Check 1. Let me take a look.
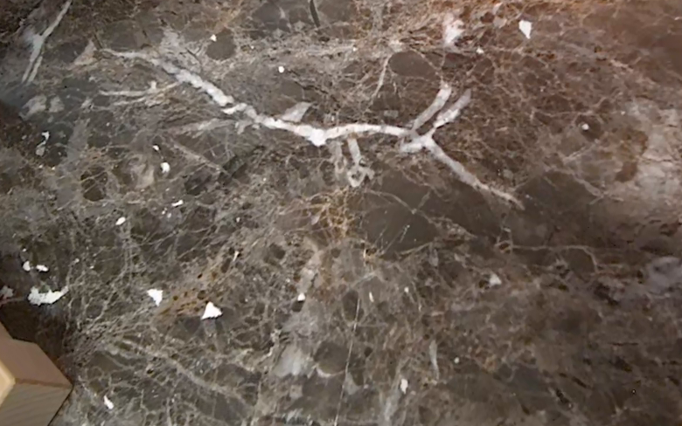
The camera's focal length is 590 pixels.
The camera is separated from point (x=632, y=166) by 19.7 cm.
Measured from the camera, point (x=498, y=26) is 23.3 cm away.
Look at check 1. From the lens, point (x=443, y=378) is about 20.2 cm away.
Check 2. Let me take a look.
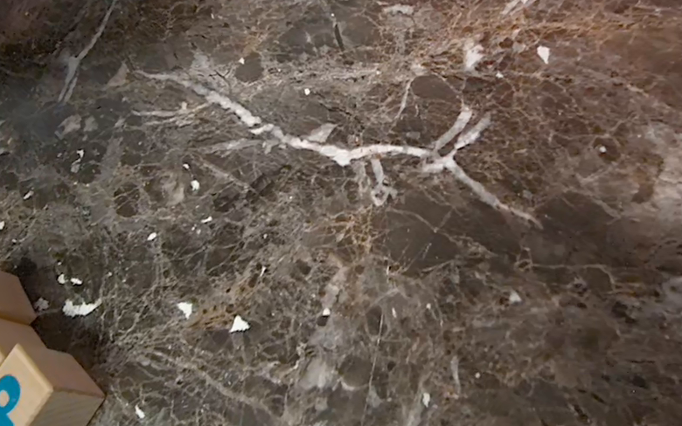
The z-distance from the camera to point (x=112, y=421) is 26.1 cm.
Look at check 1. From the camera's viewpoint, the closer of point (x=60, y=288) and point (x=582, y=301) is point (x=582, y=301).
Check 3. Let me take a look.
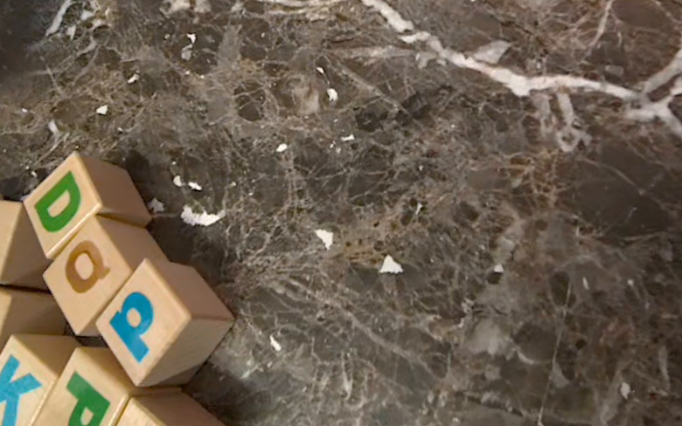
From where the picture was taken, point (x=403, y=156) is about 22.1 cm away.
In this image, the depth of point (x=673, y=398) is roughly 17.4 cm.
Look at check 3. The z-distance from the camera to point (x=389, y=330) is 21.1 cm.
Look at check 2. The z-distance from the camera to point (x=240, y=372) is 24.5 cm.
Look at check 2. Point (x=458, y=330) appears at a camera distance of 21.6 cm.
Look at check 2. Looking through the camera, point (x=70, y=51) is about 36.0 cm away.
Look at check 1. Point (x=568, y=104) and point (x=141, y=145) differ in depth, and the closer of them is point (x=568, y=104).
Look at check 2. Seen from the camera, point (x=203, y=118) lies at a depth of 29.9 cm.
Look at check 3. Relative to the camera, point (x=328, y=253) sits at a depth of 22.6 cm.
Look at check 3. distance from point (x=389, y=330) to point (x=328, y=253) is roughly 3.6 cm
